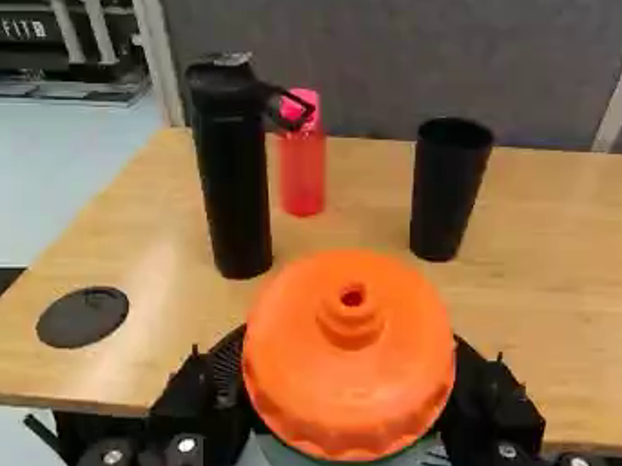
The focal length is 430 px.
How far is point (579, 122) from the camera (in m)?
0.826
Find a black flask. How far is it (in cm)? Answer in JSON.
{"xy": [233, 180], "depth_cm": 45.4}
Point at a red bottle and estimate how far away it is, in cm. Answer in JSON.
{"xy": [301, 169], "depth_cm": 61.1}
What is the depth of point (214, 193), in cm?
46.9
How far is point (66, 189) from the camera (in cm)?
192.2
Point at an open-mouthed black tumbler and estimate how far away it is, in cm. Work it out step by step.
Position in the image: (448, 191)
Edges: (425, 258), (460, 119)
Apparent span = √((460 − 425)² + (258 − 119)²) = 143 px
Actual span ≈ 17.8 cm
Depth = focal length × actual span / apparent span = 430 × 17.8 / 143 = 53.5 cm
